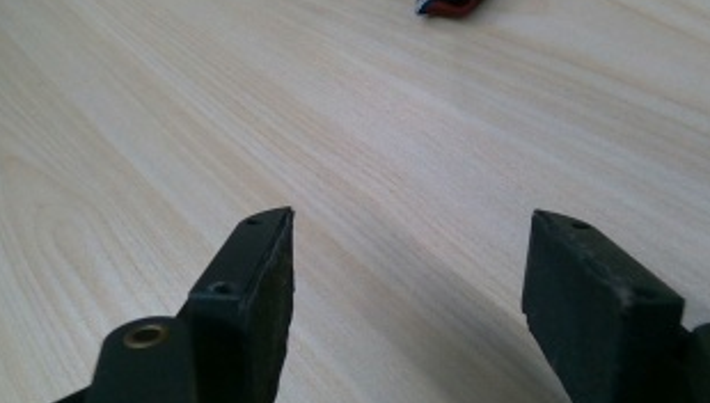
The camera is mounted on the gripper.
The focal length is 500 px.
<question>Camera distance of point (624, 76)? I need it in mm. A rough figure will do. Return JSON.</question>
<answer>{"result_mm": 149}</answer>
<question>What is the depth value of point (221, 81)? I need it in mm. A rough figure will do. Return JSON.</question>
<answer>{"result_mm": 195}</answer>
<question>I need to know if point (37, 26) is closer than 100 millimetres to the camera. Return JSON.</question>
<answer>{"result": false}</answer>
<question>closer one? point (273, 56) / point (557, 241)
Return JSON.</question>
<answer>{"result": "point (557, 241)"}</answer>
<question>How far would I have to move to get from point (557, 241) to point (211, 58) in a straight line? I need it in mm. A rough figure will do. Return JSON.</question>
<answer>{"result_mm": 162}</answer>
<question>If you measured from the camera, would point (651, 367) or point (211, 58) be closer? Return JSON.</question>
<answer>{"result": "point (651, 367)"}</answer>
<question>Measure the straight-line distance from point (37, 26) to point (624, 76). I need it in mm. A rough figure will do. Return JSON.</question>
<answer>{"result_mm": 261}</answer>
